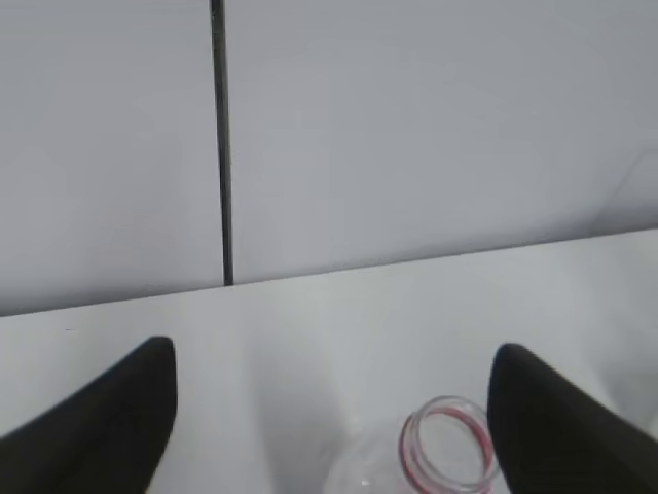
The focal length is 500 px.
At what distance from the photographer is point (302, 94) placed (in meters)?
0.334

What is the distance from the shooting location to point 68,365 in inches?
15.57

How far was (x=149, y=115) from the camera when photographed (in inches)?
12.66

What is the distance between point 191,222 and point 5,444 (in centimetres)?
33.1

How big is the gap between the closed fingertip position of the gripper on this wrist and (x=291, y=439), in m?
0.282

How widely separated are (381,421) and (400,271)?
15.6 cm

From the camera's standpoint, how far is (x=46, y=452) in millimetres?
73

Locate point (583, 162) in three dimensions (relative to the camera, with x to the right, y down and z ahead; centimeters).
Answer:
(23.3, -6.2, 46.7)

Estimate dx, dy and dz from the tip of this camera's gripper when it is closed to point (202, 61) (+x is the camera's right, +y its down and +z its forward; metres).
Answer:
(-0.078, -0.132, 0.182)

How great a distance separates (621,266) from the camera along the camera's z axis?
1.758 ft

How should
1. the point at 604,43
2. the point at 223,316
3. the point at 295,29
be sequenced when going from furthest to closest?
1. the point at 223,316
2. the point at 604,43
3. the point at 295,29

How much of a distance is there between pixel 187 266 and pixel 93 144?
0.463ft

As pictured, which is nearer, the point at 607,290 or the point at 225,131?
the point at 225,131

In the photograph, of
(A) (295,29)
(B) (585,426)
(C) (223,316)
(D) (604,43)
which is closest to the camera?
(B) (585,426)

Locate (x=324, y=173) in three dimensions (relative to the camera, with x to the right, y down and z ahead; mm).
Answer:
(-4, -44, 392)

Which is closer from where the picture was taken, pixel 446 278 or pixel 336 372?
pixel 336 372

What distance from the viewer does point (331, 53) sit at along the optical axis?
0.317 m

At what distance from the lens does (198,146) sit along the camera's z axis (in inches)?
13.63

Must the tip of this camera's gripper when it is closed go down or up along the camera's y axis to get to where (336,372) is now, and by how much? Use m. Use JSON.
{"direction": "down", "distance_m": 0.085}

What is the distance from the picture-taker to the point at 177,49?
0.966 feet

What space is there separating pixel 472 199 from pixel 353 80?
0.616 ft

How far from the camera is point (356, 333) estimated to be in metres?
0.444

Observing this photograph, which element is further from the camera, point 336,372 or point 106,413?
point 336,372

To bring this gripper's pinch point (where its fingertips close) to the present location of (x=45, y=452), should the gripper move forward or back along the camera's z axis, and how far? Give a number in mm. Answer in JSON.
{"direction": "back", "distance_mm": 47}

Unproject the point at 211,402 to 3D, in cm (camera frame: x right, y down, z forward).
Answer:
(-9.0, 13.1, 38.7)

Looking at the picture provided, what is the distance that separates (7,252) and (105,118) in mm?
150

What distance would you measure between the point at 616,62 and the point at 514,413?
1.216 ft
